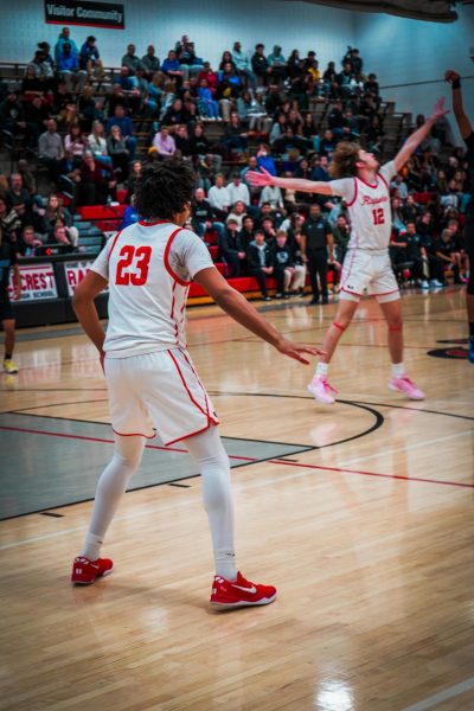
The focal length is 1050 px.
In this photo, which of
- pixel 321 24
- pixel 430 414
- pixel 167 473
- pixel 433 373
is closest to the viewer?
pixel 167 473

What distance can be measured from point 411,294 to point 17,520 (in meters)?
15.7

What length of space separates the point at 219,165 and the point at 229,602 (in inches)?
748

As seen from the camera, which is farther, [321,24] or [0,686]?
[321,24]

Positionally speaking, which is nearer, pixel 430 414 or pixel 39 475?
pixel 39 475

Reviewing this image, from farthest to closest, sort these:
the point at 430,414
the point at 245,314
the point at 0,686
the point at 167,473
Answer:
1. the point at 430,414
2. the point at 167,473
3. the point at 245,314
4. the point at 0,686

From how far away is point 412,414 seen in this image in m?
8.00

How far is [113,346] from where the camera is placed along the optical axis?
164 inches

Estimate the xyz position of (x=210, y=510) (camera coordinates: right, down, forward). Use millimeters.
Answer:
(-104, 602, 4066)

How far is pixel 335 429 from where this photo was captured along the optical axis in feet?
24.8

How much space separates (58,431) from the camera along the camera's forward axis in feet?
25.7

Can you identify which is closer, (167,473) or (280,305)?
(167,473)

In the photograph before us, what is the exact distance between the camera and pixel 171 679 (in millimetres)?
3318

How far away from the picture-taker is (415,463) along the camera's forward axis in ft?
20.8

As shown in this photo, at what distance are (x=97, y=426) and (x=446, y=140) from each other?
2495 cm

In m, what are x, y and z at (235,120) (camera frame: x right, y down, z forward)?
(-0.04, -5.42, 24.09)

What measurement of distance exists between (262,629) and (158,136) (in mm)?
18337

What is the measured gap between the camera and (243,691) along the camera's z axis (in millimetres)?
3205

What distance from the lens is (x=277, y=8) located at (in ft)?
96.4

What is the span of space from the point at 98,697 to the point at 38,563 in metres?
1.60

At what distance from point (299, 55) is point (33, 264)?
53.0 ft

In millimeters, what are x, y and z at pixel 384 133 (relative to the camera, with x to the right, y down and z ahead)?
(4159, -6264, 29469)

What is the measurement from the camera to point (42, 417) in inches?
336
